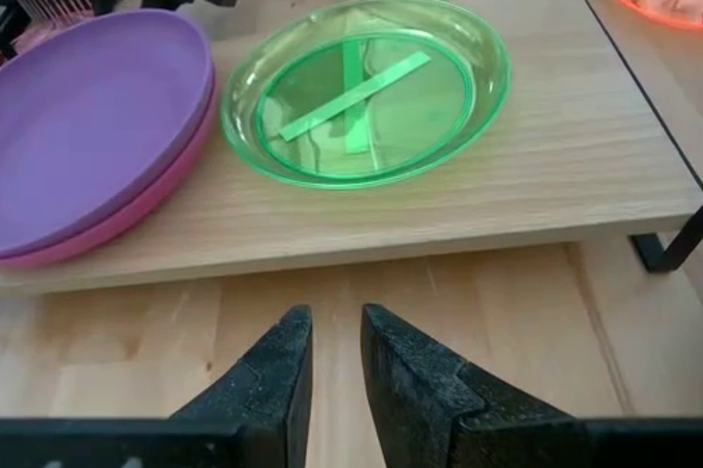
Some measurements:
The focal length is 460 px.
Operator: Measuring x from the photo's centre, increasing to the right, is the purple plate at x=63, y=135's horizontal error negative or positive?
1. positive
2. negative
Robot: 2
Operator: If a grasp were aimed at the exact centre of this view, on which side of the purple plate at x=63, y=135 would the gripper close, left or right?
1. right
2. left
Robot: 1
